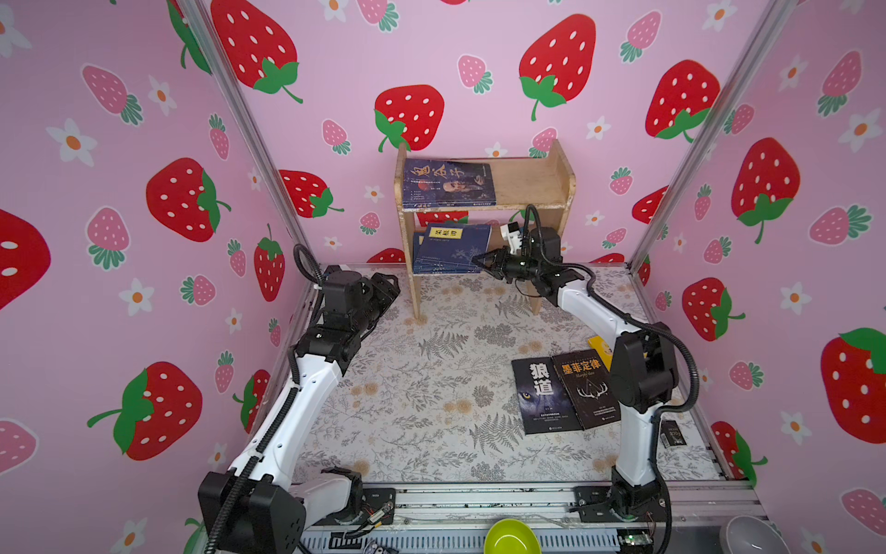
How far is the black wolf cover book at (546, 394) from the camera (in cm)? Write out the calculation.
Edge pixels: (538, 357), (553, 432)
True size ≈ 20.5 cm
Size in the image = √((553 - 538)² + (432 - 357)²) = 76 px
Focal length ≈ 340 px
Distance = focal length × true size / size in the image = 340 × 20.5 / 76 = 91.7 cm
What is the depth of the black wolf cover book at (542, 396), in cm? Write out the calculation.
Edge pixels: (518, 400), (565, 391)
True size ≈ 13.4 cm
Size in the image = √((565 - 518)² + (400 - 391)²) = 48 px
Distance = focal length × true size / size in the image = 340 × 13.4 / 48 = 94.9 cm
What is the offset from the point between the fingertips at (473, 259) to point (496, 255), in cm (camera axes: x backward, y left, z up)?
4.6, -5.5, 0.5
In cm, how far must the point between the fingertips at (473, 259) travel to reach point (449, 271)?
8.1
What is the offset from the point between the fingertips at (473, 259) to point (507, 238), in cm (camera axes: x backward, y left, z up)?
3.3, -8.3, 4.9
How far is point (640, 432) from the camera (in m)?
0.587
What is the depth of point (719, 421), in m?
0.872
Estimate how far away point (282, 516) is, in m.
0.399
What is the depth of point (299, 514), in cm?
43.7
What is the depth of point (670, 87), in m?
0.839
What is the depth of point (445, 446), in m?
0.843
